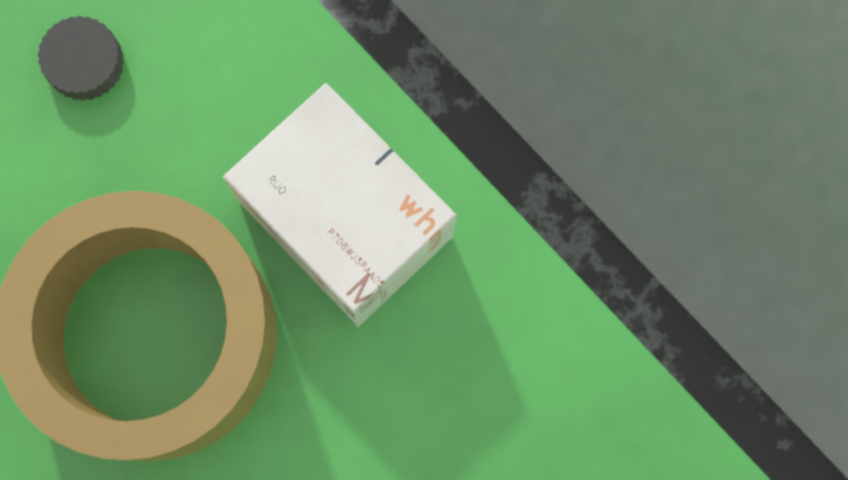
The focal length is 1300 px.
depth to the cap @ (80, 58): 0.564 metres
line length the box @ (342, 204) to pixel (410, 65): 1.068 metres
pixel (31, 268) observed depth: 0.511 metres
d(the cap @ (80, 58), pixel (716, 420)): 1.085 metres
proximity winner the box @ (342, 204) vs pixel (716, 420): the box @ (342, 204)
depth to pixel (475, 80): 1.535 metres
